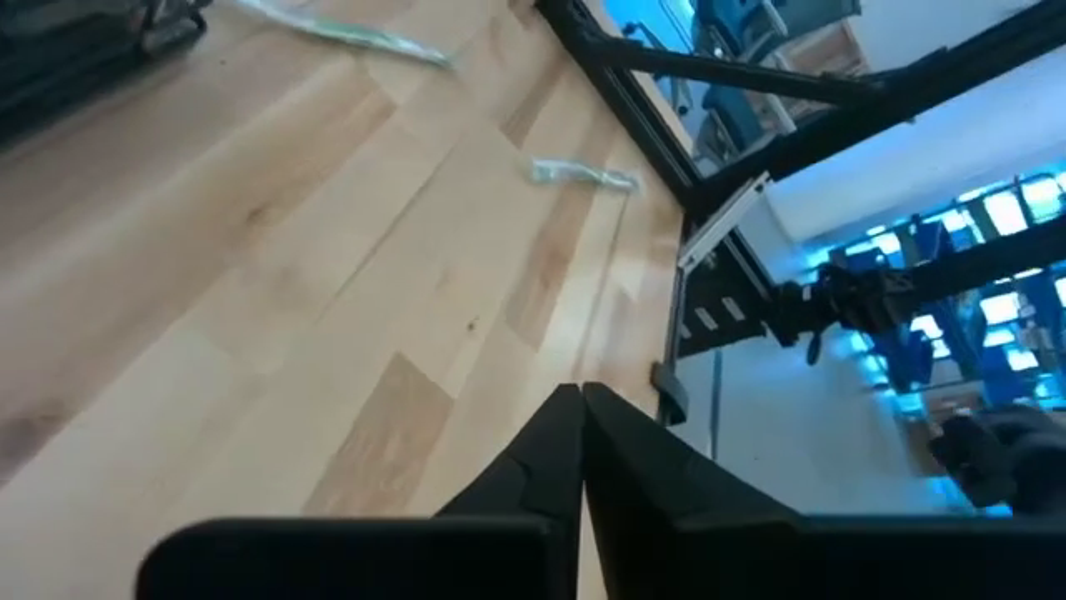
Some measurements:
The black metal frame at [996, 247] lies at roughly 62.9 cm from the camera.
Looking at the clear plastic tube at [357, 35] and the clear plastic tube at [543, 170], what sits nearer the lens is the clear plastic tube at [357, 35].
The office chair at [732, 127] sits 243.4 cm from the camera.
